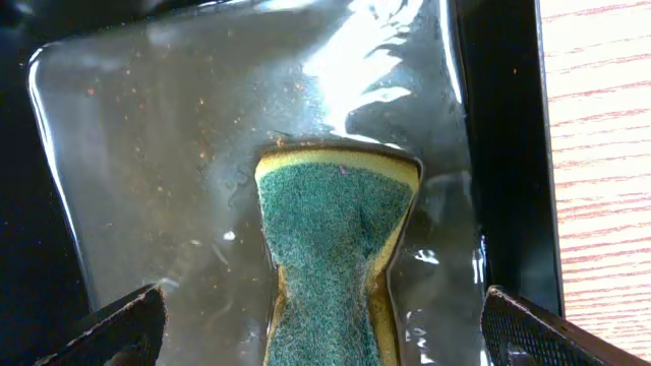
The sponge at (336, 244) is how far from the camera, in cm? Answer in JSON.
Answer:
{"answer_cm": 10.1}
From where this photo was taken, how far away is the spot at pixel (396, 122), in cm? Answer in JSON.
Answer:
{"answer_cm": 12.2}
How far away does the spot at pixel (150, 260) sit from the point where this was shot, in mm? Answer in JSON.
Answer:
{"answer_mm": 143}
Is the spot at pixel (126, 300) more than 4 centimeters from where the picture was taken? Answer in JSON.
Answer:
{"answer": true}
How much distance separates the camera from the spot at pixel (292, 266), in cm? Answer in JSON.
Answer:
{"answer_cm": 10.3}
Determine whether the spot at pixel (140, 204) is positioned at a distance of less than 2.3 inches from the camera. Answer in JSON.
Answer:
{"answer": false}
